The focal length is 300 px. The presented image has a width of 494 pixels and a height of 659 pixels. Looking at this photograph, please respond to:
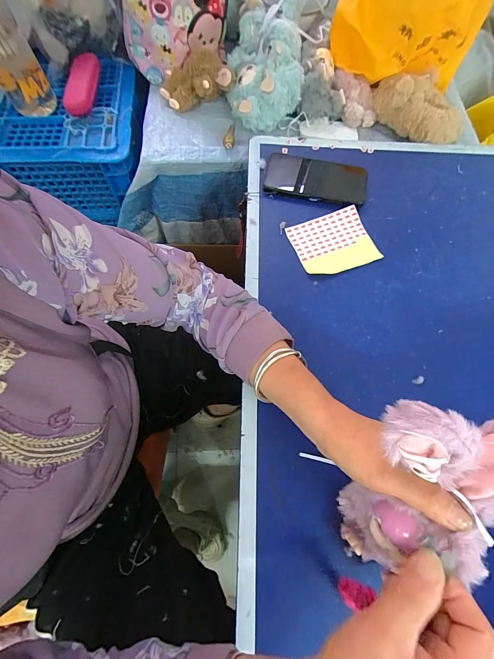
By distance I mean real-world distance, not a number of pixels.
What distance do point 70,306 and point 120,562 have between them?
0.348 metres

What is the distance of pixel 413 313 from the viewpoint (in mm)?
423

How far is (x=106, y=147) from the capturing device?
1.697ft

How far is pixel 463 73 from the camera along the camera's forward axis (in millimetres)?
961

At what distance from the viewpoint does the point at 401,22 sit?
0.467 meters

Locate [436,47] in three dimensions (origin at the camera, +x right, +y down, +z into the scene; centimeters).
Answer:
(32.5, -48.3, 51.0)

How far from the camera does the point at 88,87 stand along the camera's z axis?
53.6 centimetres

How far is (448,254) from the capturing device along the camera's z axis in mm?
464

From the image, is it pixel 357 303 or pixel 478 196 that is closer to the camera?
pixel 357 303

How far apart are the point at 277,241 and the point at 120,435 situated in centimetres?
36.6

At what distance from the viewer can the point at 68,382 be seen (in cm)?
26.5

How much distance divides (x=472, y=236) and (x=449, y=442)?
444 millimetres

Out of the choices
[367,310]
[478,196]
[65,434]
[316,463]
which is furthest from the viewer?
[478,196]

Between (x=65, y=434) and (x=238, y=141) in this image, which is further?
(x=238, y=141)

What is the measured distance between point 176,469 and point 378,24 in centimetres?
102.9

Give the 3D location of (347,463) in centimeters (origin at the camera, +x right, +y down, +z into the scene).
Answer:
(8.4, 11.3, 24.9)

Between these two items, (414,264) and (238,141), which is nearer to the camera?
(414,264)

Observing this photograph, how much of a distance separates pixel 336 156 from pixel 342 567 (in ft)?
1.932

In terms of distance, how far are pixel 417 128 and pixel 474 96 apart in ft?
2.643

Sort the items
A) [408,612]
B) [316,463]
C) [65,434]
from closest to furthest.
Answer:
[408,612]
[65,434]
[316,463]

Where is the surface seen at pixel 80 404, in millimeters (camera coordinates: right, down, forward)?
(-160, 72, 285)

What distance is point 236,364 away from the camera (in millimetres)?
348

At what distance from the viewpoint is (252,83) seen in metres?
0.528
